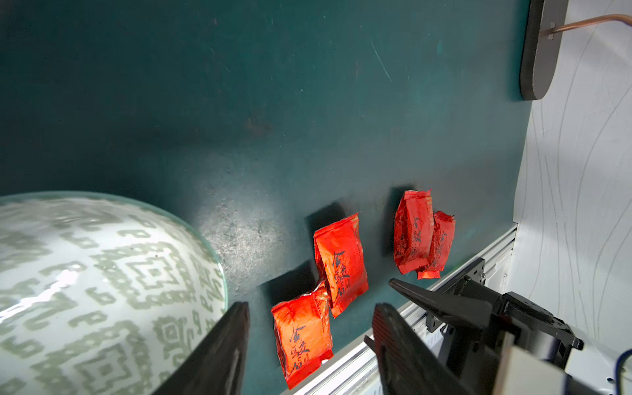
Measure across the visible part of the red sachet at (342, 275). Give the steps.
Real span ≈ 9.0 cm
Edge pixels: (334, 222), (347, 306)
Span in pixels = √((347 - 334)² + (306 - 222)²) = 85 px
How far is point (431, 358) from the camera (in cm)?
6.4
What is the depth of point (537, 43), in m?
0.373
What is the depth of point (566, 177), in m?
0.482
